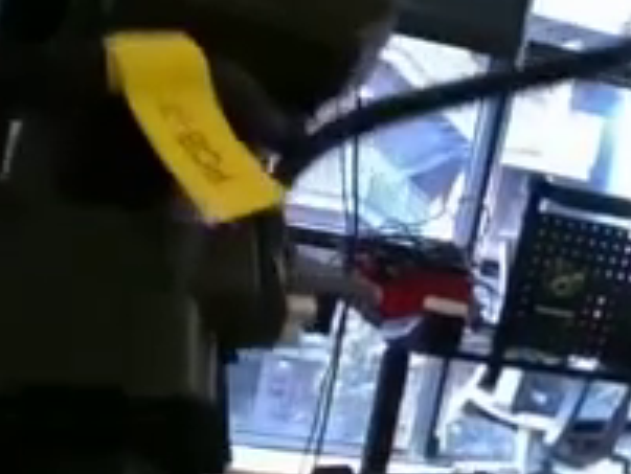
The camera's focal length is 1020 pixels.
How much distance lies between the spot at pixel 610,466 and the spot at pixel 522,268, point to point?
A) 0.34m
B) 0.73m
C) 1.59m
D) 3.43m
C
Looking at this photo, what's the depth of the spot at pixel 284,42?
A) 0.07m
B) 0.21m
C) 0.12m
B
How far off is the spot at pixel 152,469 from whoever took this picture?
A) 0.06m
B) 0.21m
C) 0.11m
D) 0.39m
B
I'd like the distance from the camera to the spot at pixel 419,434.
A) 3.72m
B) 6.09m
A
